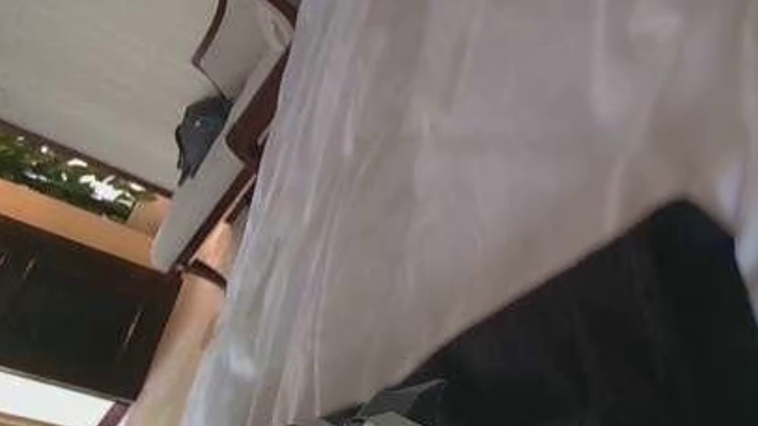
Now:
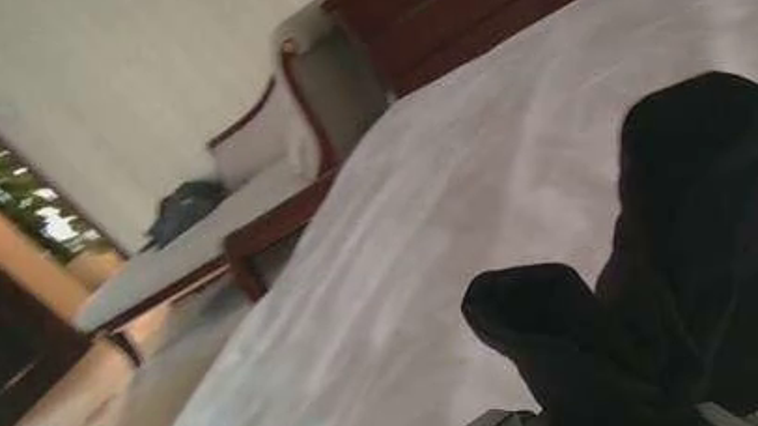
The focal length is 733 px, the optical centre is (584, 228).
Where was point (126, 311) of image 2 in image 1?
[191, 240]
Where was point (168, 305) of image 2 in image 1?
[226, 223]
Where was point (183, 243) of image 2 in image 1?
[212, 163]
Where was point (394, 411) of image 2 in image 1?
[368, 205]
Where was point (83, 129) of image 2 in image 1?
[74, 88]
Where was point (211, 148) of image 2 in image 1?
[198, 64]
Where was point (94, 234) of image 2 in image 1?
[136, 185]
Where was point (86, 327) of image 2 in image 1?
[165, 266]
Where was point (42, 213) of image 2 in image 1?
[84, 181]
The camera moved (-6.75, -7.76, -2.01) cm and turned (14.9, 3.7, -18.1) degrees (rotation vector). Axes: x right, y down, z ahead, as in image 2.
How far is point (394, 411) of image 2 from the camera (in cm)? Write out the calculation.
Match in image 1: (368, 205)
Lens distortion: small
Without the rotation = (368, 205) rotated by (-14.9, -3.7, 18.1) degrees = (301, 320)
Parallax in x = 301 - 394 = -93 px
Pixels from centre = 301 - 584 = -283 px
Depth = (focal length · move right - pixels from centre · move ahead) / parallax = (733 · (-6.75) - (-283) · (-2.01)) / (-93) = (-4947.75 - 568.83) / (-93) = -5516.58 / (-93) = 59.3 cm
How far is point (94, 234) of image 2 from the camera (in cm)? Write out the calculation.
Match in image 1: (136, 185)
Lens distortion: small
Without the rotation = (136, 185) rotated by (-14.9, -3.7, 18.1) degrees = (79, 225)
Parallax in x = 79 - 94 = -15 px
Pixels from centre = 79 - 584 = -505 px
Depth = (focal length · move right - pixels from centre · move ahead) / parallax = (733 · (-6.75) - (-505) · (-2.01)) / (-15) = (-4947.75 - 1015.05) / (-15) = -5962.8 / (-15) = 397.5 cm
